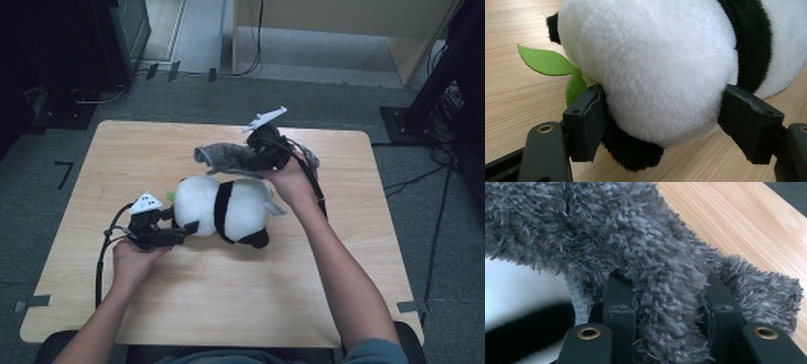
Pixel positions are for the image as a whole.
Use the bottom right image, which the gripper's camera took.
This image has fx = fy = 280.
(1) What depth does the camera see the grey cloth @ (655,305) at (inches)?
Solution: 3.2
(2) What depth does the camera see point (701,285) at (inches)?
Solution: 3.4
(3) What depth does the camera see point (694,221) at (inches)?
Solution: 12.5
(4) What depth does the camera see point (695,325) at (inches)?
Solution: 3.2
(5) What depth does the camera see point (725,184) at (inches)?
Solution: 13.5
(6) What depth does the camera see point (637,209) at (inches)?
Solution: 3.5
